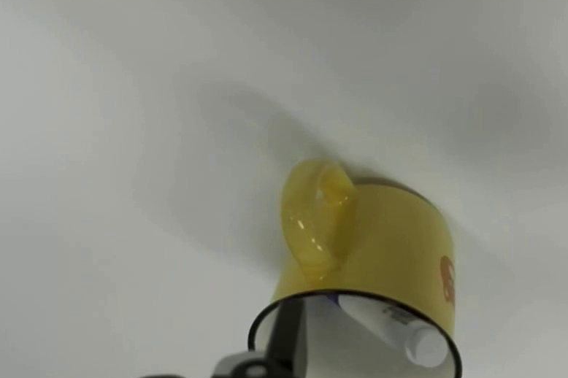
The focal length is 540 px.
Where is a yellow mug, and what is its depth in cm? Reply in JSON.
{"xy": [367, 272], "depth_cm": 21.6}
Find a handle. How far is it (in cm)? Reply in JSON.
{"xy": [315, 226], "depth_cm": 21.7}
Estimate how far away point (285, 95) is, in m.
0.250
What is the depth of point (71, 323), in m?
0.409
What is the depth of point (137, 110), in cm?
26.9
